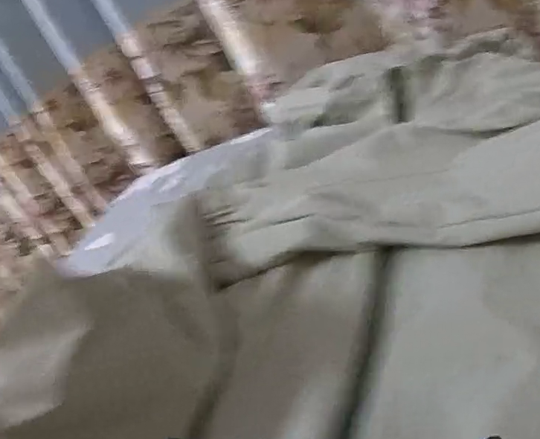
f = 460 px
How much further from the lens than point column 520, row 71 is point column 163, row 94?

15.8 inches

How far off is point column 198, row 74 from whoever took this picture?

29.8 inches

Looking from the camera, how much further away is point column 366, row 91 than point column 103, row 285?

7.5 inches

Measure the straight-line distance from point column 366, row 91 to point column 520, row 71.

6.0 inches

Which of point column 345, row 368 and point column 250, row 297 is the camera farther from?

point column 250, row 297

How distant is point column 198, row 74 from point column 345, row 368?

25.4 inches

What is the distance between point column 103, row 285 and point column 250, row 297, measured point to point?

4.3 inches

